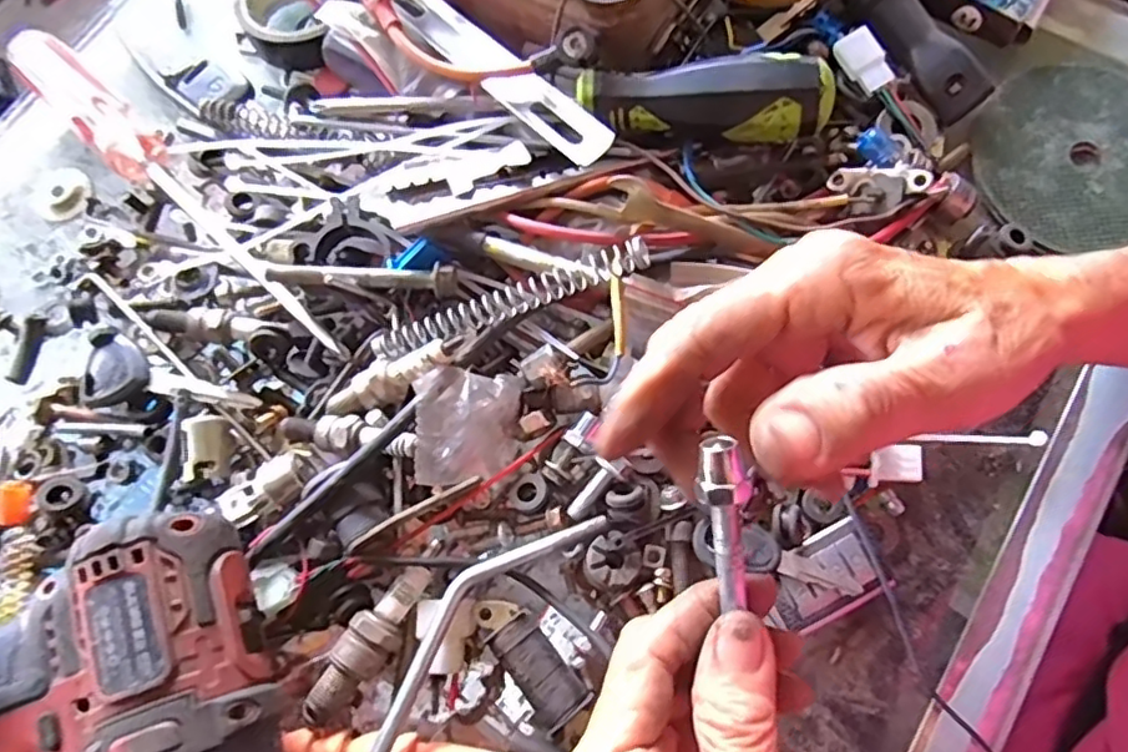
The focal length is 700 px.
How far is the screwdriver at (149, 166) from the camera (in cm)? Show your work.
Edges: (15, 34), (346, 357)
Actual size across the line of sight ≈ 21.3 cm
Size in pixels = √((346 - 15)² + (357 - 34)²) = 462 px
Distance from the camera = focal length · actual size / size in pixels = 700 · 21.3 / 462 = 32.3 cm
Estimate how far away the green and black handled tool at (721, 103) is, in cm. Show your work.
Edges: (572, 94), (837, 94)
Actual size across the line of sight ≈ 11.4 cm
Size in pixels = 837 - 572 = 265 px
Distance from the camera = focal length · actual size / size in pixels = 700 · 11.4 / 265 = 30.1 cm
